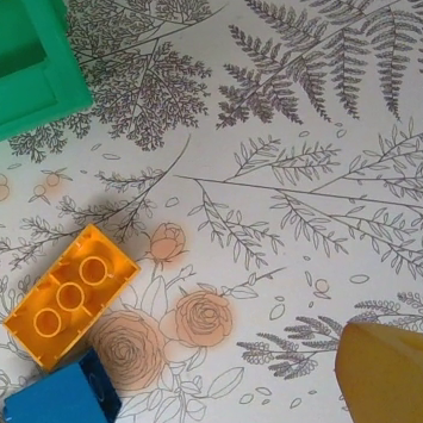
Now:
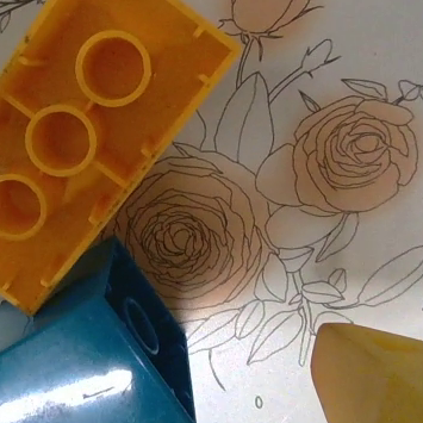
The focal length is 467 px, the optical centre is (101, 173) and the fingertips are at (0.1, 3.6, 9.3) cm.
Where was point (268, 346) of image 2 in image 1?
[164, 416]
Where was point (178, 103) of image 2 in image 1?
[115, 287]
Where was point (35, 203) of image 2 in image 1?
[56, 321]
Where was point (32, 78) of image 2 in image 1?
[62, 270]
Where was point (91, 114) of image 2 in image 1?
[83, 287]
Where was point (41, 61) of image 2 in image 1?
[66, 263]
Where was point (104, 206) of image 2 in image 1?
[84, 326]
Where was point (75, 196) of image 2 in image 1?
[75, 321]
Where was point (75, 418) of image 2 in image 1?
[60, 418]
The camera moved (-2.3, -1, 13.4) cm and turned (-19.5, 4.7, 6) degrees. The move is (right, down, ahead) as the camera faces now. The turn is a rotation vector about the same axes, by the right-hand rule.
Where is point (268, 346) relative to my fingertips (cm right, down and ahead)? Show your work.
Match in image 1: (164, 416)
Lens distortion: small
Without the rotation = (164, 416) rotated by (19.5, -4.7, -6) degrees = (135, 233)
Shift in x = 135 - 268 = -133 px
Pixels from centre = 135 - 101 = 34 px
Depth = (focal length * move right - pixels from centre * move ahead) / shift = (467 * (-2.3) - 34 * 13.4) / (-133) = (-1074.1 - 455.6) / (-133) = -1529.7 / (-133) = 11.5 cm
Right of the camera = (x - centre x) * depth / focal length = (268 - 101) * 11.5 / 467 = 4.1 cm
Down from the camera = (y - centre y) * depth / focal length = (346 - 173) * 11.5 / 467 = 4.3 cm
Offset = (right, down, depth) - fingertips = (4.1, 4.3, 11.5) - (0.1, 3.6, 9.3) = (4.0, 0.7, 2.2) cm
Between the fingers? no
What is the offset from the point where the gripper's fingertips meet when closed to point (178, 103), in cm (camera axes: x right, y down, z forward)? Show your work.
Match in image 1: (115, 287)
Lens distortion: small
Without the rotation = (115, 287) rotated by (19.5, -4.7, -6) degrees = (80, 126)
Shift in x = 80 - 178 = -98 px
Pixels from centre = 80 - 101 = -21 px
Depth = (focal length * move right - pixels from centre * move ahead) / shift = (467 * (-2.3) - (-21) * 13.4) / (-98) = (-1074.1 - (-281.4)) / (-98) = -792.7 / (-98) = 8.1 cm
Right of the camera = (x - centre x) * depth / focal length = (178 - 101) * 8.1 / 467 = 1.3 cm
Down from the camera = (y - centre y) * depth / focal length = (103 - 173) * 8.1 / 467 = -1.2 cm
Offset = (right, down, depth) - fingertips = (1.3, -1.2, 8.1) - (0.1, 3.6, 9.3) = (1.2, -4.8, -1.2) cm
Between the fingers? no
